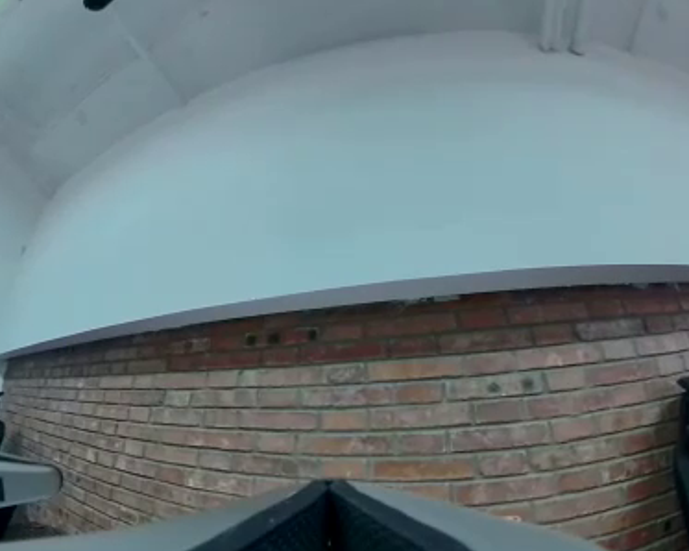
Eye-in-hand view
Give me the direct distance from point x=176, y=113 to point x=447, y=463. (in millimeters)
2359 millimeters

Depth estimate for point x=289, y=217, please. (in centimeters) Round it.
80 centimeters

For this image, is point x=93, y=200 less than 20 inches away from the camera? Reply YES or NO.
NO

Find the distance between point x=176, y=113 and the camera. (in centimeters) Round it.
167 centimeters

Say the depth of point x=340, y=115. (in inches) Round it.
41 inches

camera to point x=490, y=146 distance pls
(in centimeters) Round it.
80 centimeters

